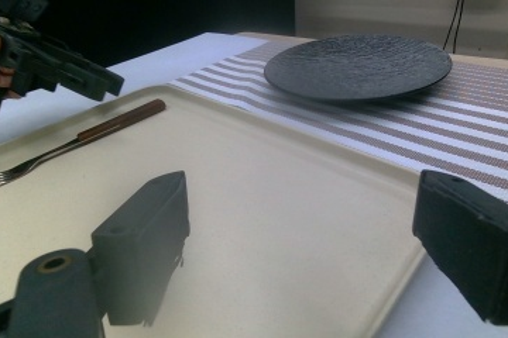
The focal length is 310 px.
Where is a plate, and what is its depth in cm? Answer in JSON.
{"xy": [359, 66], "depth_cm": 38.1}
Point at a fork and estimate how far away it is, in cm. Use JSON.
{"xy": [74, 144], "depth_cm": 31.2}
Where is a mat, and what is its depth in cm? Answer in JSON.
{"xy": [483, 120], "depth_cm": 26.6}
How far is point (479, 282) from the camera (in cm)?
7.2
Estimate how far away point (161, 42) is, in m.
0.92
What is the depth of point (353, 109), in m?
0.31
